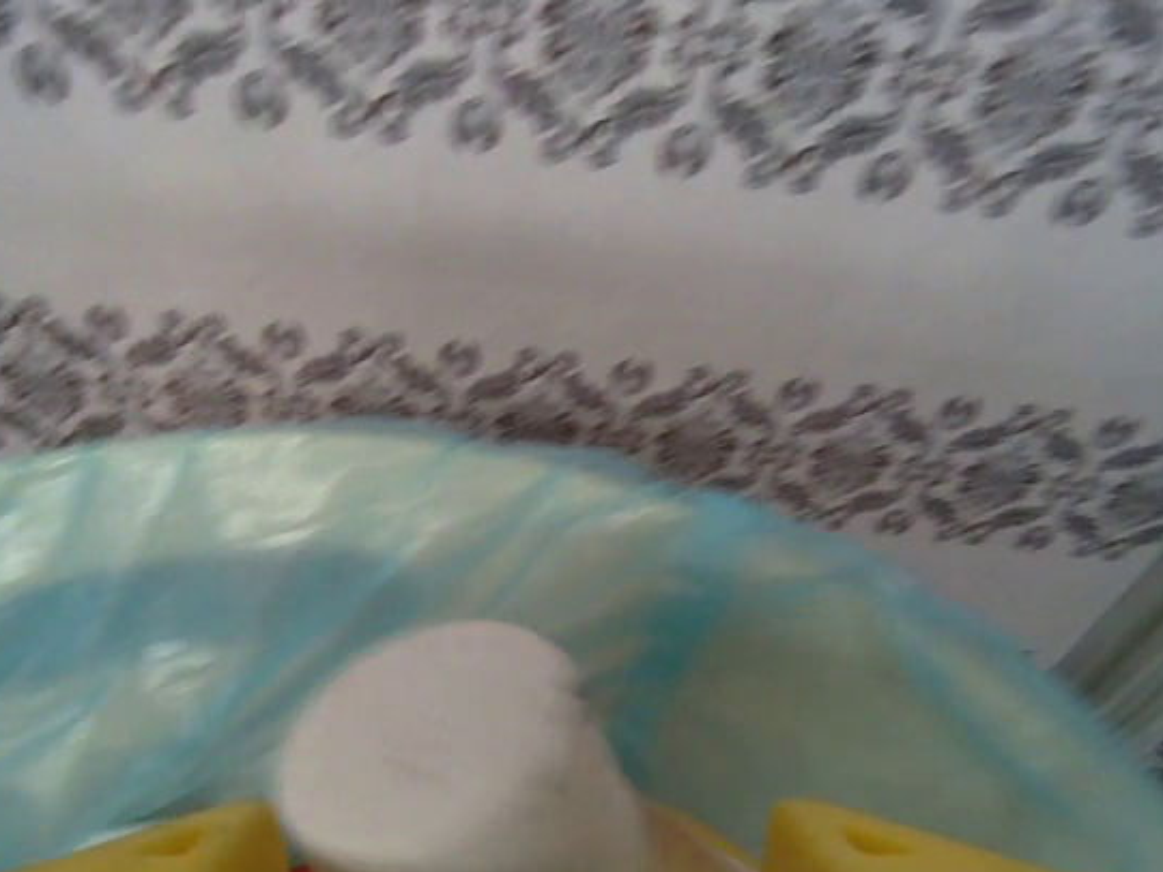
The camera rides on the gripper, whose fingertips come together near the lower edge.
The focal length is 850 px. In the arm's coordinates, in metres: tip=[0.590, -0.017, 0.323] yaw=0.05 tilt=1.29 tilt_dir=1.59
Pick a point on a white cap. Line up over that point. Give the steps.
White cap: pixel (465, 817)
Spot straight below the gripper: (526, 843)
Offset right in the image: about -0.007 m
Offset up in the image: about -0.004 m
Image right, in the arm's axes = (cos(yaw), sin(yaw)) = (cos(0.05), sin(0.05)) = (0.999, 0.050)
Image up, in the arm's axes = (-sin(yaw), cos(yaw)) = (-0.050, 0.999)
Move = offset right * image right + offset up * image up = -0.007 * (0.999, 0.050) + (-0.004) * (-0.050, 0.999) = (-0.007, -0.004) m
Goal = tip + move = (0.590, -0.017) + (-0.007, -0.004) = (0.583, -0.021) m
Length of the move = sqrt((-0.007)^2 + (-0.004)^2) = 0.008 m
Lined up before the move (within 0.02 m)? 0.008 < 0.02, so yes
